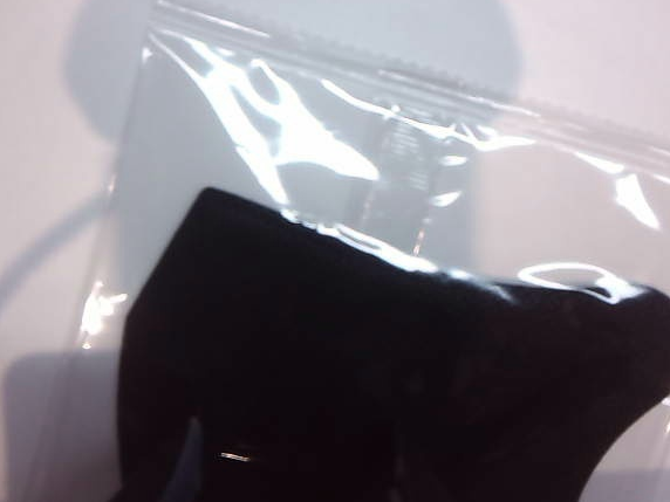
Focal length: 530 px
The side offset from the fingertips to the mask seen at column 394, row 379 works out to 1.9 cm to the right.
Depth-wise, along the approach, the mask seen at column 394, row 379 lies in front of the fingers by 0.8 cm.
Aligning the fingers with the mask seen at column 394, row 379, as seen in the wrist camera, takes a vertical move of 0.5 cm up.
